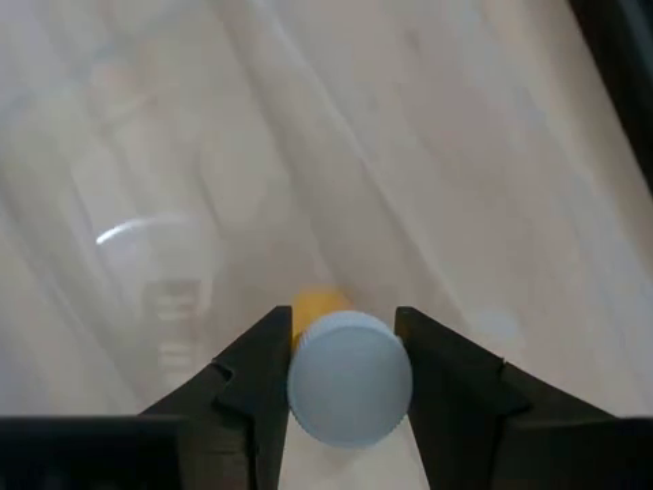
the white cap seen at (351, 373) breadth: 1.0 inches.
